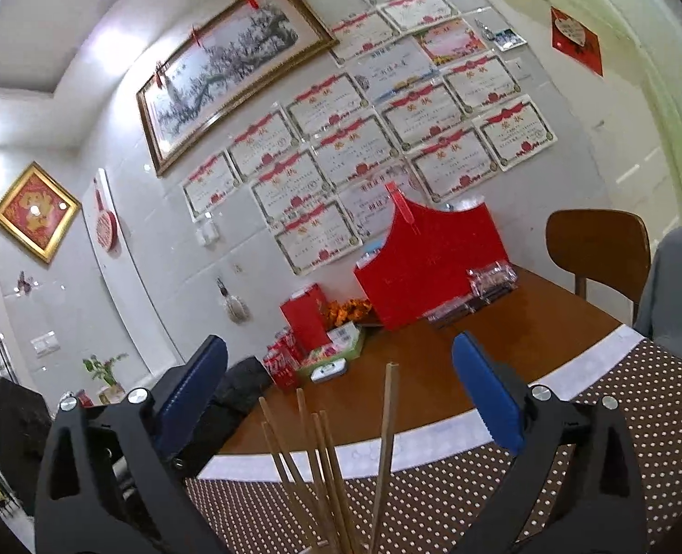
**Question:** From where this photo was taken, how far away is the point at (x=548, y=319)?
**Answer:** The depth is 40.7 centimeters.

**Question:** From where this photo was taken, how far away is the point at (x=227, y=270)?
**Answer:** The depth is 109.2 centimeters.

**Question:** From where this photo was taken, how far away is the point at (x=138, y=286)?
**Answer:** The depth is 122.4 centimeters.

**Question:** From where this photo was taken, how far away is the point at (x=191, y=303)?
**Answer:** The depth is 117.6 centimeters.

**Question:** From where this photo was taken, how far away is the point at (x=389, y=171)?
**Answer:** The depth is 88.3 centimeters.

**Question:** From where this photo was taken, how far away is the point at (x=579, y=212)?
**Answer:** The depth is 52.1 centimeters.

